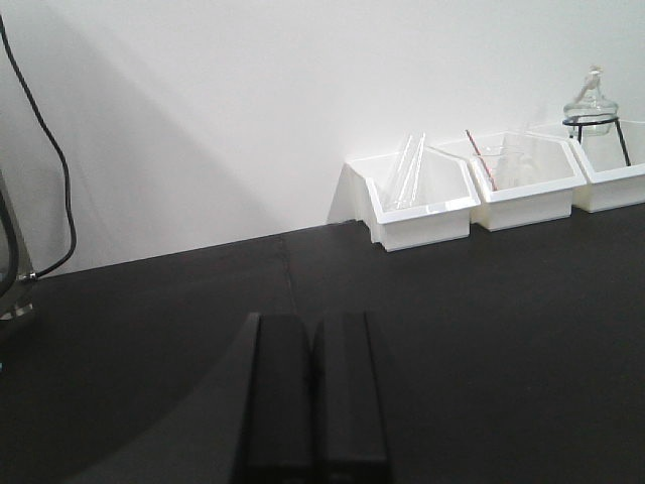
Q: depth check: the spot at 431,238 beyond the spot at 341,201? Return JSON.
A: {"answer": false}
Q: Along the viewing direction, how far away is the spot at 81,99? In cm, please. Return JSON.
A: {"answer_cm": 83.5}
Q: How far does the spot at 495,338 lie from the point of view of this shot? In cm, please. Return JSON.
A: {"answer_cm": 48.1}
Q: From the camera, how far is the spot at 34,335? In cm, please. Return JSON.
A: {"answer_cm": 67.5}
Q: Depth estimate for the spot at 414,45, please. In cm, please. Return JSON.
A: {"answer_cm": 87.2}
